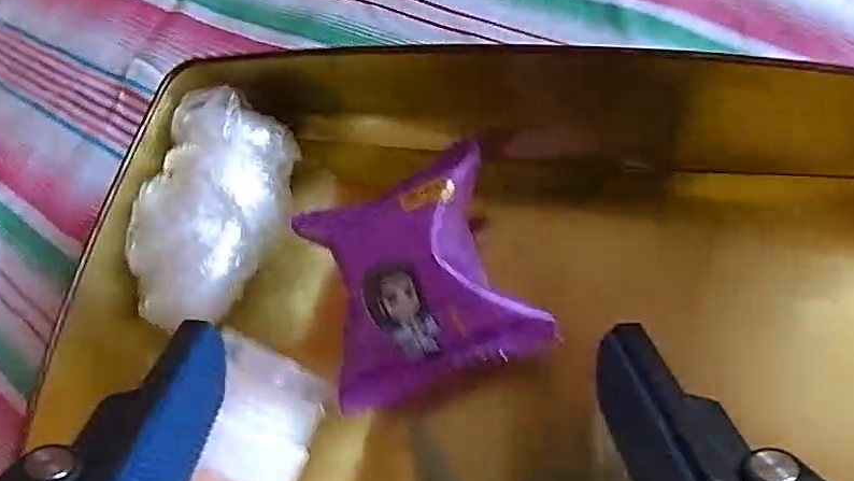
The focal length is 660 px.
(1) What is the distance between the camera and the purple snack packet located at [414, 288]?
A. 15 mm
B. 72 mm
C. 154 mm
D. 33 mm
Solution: C. 154 mm
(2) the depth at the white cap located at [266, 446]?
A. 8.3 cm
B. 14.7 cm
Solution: B. 14.7 cm
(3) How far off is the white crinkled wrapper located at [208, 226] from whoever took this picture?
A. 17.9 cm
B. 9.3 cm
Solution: A. 17.9 cm
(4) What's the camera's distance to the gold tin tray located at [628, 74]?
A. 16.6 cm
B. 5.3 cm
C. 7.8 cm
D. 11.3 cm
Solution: A. 16.6 cm
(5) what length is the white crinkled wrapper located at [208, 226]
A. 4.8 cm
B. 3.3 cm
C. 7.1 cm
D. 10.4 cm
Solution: C. 7.1 cm
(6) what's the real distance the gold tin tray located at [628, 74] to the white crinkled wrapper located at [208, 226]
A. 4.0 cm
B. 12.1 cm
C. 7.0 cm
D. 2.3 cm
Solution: B. 12.1 cm
